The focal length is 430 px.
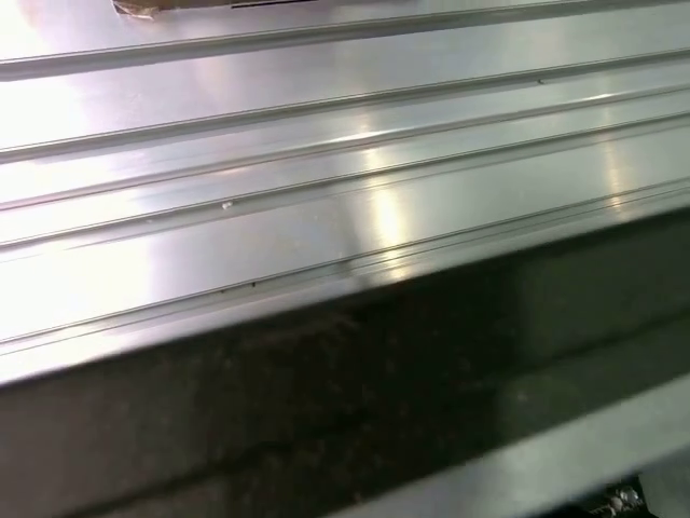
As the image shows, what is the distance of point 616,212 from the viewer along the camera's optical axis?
0.810 feet

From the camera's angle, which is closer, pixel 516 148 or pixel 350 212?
pixel 350 212

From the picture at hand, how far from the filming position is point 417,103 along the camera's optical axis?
230 millimetres

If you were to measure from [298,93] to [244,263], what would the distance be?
0.090m

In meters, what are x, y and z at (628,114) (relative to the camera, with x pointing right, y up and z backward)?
(0.174, 0.092, -0.259)

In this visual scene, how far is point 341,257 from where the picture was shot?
0.701 ft

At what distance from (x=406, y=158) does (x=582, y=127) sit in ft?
0.373

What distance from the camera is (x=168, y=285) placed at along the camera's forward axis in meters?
0.194

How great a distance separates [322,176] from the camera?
21.6cm

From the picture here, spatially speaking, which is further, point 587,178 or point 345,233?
point 587,178

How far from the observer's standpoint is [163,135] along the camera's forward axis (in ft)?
0.648

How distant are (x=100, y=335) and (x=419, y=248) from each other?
155 millimetres

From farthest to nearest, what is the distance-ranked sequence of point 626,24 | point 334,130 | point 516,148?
point 626,24 > point 516,148 > point 334,130

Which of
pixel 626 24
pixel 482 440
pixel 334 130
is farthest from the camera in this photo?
pixel 626 24

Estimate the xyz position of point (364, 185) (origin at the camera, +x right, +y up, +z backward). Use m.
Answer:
(0.011, 0.041, -0.221)

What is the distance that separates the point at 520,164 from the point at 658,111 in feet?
0.348

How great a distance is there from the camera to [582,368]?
0.215m

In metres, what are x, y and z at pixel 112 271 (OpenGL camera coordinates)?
(-0.103, -0.003, -0.189)

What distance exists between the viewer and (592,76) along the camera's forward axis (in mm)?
256

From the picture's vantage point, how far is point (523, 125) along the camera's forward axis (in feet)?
0.798

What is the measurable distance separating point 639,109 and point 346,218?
20.1 centimetres

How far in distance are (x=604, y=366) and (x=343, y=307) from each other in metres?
0.138

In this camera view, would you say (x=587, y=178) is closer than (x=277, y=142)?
No
